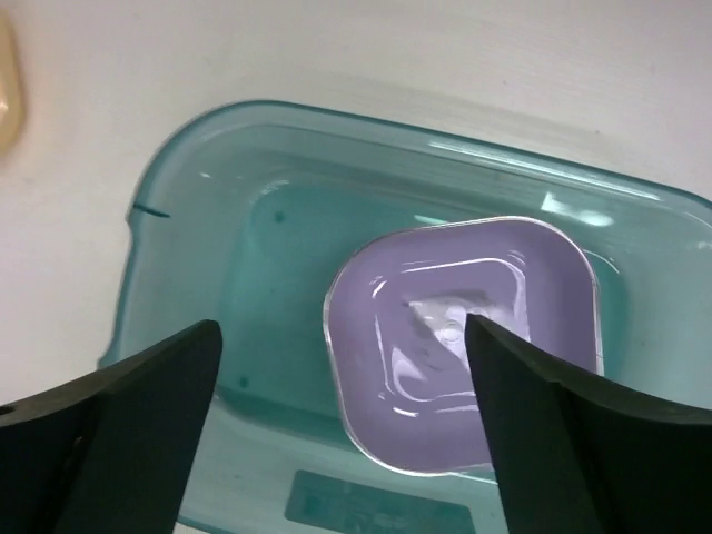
how far the lavender plate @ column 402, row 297 from gripper fingers
A: 19.7 centimeters B: 12.7 centimeters
B

